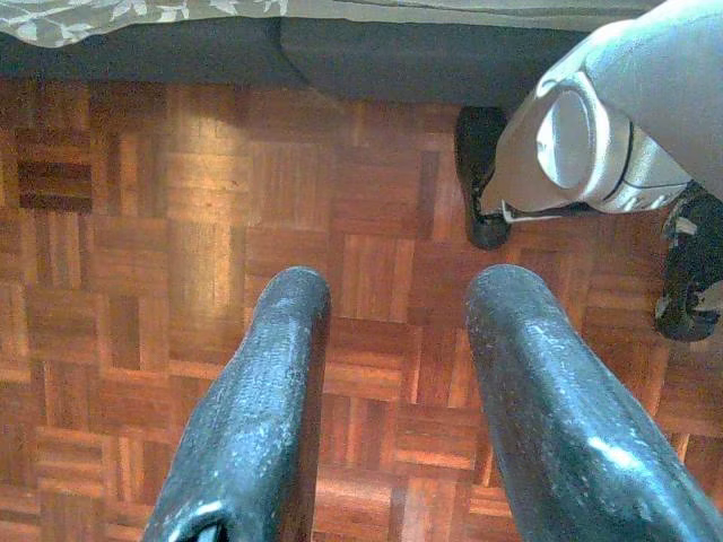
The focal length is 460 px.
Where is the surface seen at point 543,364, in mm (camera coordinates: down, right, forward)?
(14, 26, 66)

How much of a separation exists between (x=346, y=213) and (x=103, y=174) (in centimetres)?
40.9

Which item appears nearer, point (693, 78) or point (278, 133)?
point (693, 78)

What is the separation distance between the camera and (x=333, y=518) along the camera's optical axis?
32.12 inches

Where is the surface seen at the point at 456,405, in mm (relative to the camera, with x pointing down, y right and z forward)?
(225, 150, 746)

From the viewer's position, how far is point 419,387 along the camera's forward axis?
2.455 ft

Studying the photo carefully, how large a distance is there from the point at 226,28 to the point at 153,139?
0.348 metres

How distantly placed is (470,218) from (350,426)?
401 mm

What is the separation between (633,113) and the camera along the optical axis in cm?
21.5

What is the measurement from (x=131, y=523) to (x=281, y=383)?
3.425 feet

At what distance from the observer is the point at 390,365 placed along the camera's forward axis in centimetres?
74.7

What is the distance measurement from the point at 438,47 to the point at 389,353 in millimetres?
474

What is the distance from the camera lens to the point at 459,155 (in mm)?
654

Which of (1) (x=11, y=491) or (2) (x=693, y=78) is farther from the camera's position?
(1) (x=11, y=491)

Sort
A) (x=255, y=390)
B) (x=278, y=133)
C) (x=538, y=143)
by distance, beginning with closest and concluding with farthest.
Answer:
(x=255, y=390) → (x=538, y=143) → (x=278, y=133)

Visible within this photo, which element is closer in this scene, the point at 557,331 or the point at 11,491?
the point at 557,331

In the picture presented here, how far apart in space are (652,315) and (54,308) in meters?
0.996

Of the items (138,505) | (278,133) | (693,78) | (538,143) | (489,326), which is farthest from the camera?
(138,505)

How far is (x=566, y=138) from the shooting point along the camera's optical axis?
291 mm

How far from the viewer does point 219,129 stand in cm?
70.7

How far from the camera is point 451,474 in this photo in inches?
30.29

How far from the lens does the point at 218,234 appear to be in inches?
29.18

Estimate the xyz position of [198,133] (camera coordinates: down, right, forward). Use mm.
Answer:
(-210, -260, 713)
